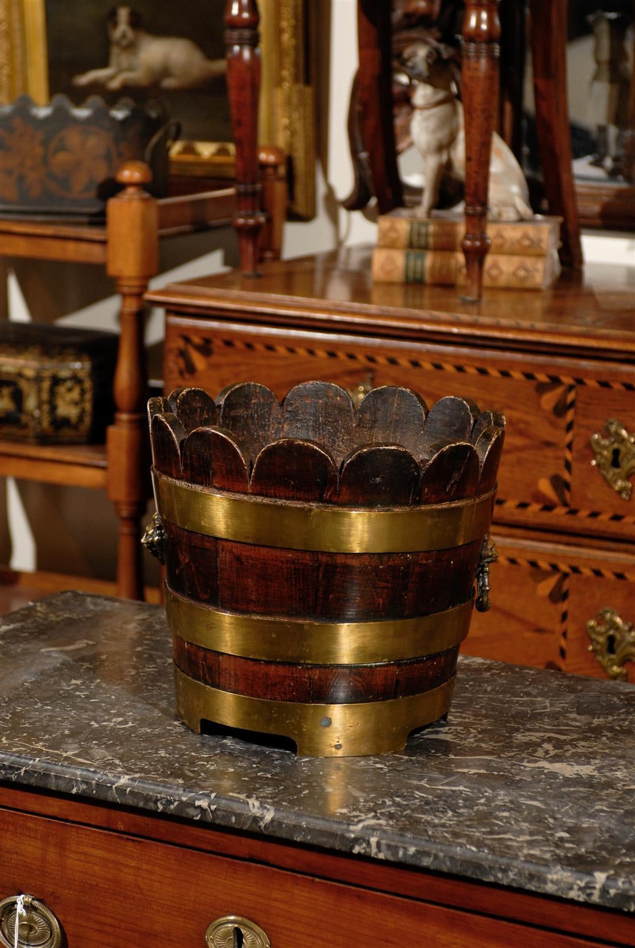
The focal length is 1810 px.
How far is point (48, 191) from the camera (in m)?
2.433
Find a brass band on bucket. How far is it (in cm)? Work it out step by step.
Location: (321, 521)
Opposite edges: (159, 510), (486, 530)
Apparent span = sqrt((486 - 159)**2 + (530 - 510)**2) = 328 px
Real span ~ 25.5 cm
Distance from the camera = focal length * real span / apparent span = 1810 * 25.5 / 328 = 140.7 cm
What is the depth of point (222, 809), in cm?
137.3
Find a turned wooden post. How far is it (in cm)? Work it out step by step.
Location: (129, 366)
Opposite edges: (129, 597), (133, 161)
Apparent span = sqrt((133 - 129)**2 + (597 - 161)**2) = 436 px
Real span ~ 58.3 cm
Distance from the camera = focal length * real span / apparent span = 1810 * 58.3 / 436 = 242.0 cm
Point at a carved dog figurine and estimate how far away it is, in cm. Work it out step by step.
Location: (450, 135)
Opposite edges: (404, 50), (505, 219)
Apparent span = sqrt((505 - 404)**2 + (219 - 50)**2) = 197 px
Real span ~ 25.4 cm
Distance from the camera = focal length * real span / apparent span = 1810 * 25.4 / 197 = 233.4 cm
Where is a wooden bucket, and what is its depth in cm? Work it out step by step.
Location: (321, 556)
Opposite edges: (312, 755), (326, 385)
Apparent span = sqrt((326 - 312)**2 + (755 - 385)**2) = 370 px
Real span ~ 29.3 cm
Distance from the camera = focal length * real span / apparent span = 1810 * 29.3 / 370 = 143.3 cm
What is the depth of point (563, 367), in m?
2.044
